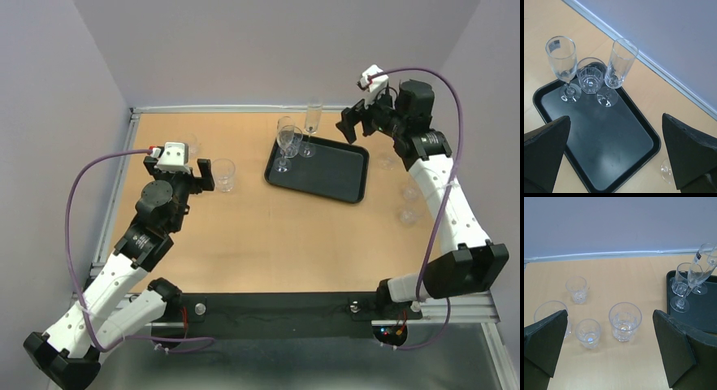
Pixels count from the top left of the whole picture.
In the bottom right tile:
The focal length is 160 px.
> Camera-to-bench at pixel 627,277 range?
59.7 centimeters
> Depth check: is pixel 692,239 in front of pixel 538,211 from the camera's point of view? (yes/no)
No
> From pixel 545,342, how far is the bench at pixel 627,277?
50.8 centimeters
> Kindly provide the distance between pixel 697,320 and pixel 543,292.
51.7 centimeters
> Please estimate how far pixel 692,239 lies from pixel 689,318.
38.4 centimeters
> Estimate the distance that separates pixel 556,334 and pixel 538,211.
56.2 centimeters
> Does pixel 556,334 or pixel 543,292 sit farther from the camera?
Pixel 543,292
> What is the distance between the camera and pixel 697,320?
49.3 centimeters
